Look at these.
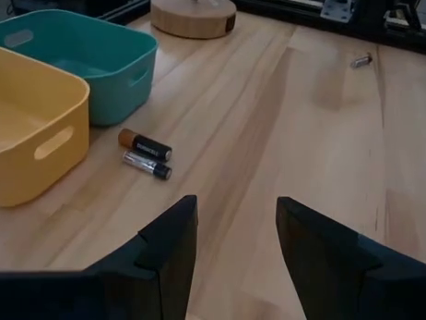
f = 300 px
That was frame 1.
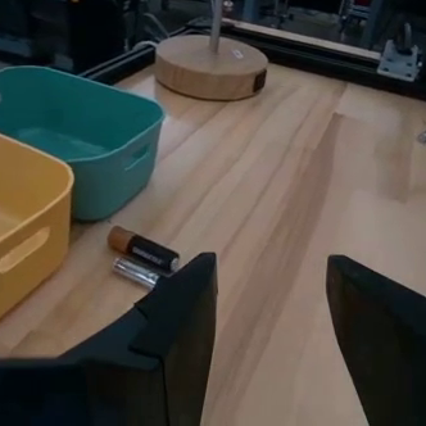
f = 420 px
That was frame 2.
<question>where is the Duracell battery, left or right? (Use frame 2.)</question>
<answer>left</answer>
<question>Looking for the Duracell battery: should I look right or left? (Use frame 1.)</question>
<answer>left</answer>
